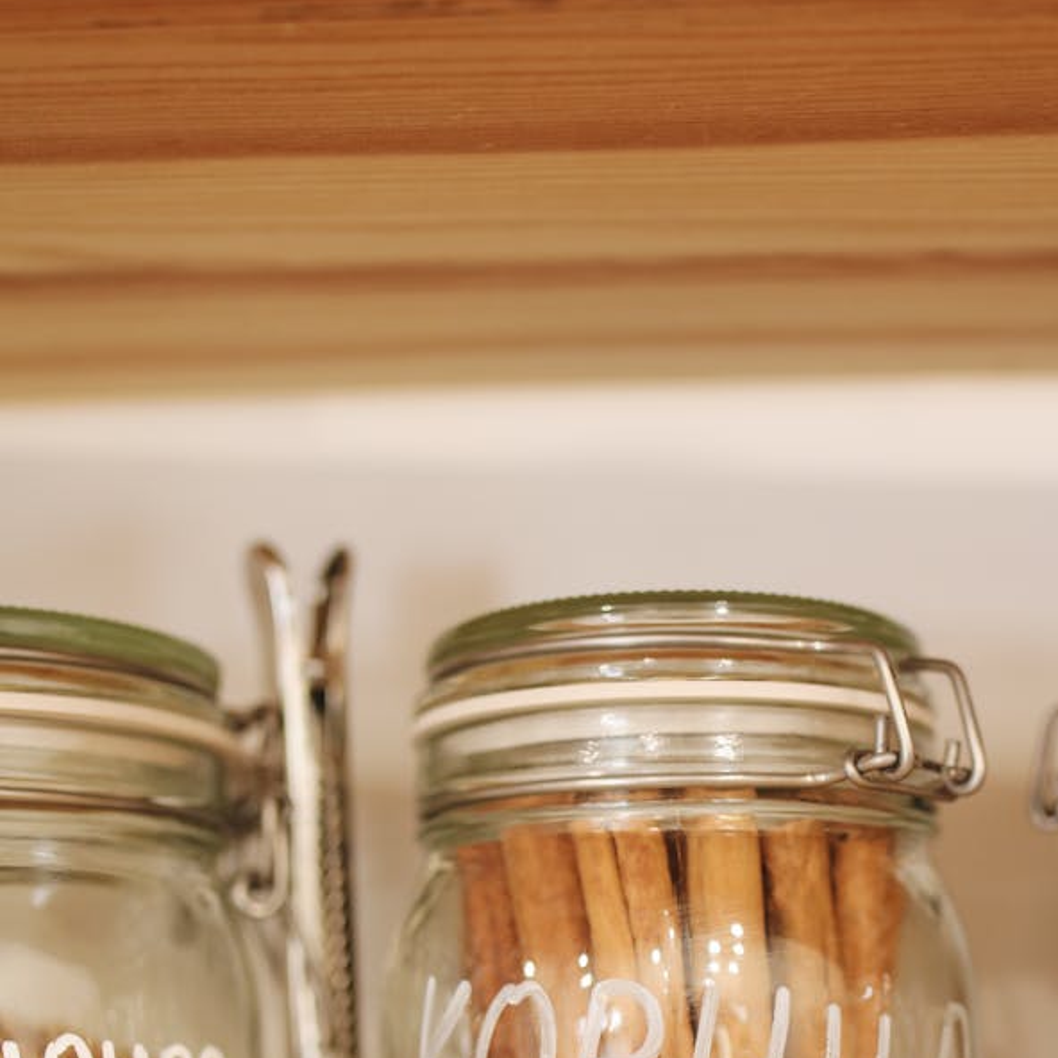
Relative to the camera, the white rubber gasket @ <644, 694> sits at a depth of 47.9 cm.
Of the point at <740, 1053> and the point at <592, 308>, the one nearer the lens is the point at <740, 1053>.
Going straight from the point at <245, 783> to the point at <962, 297> covers 16.9 cm.
From the lens, the point at <962, 297> is about 55.9 cm away.
By my estimate, the point at <245, 783> is 53.3 cm from the camera.
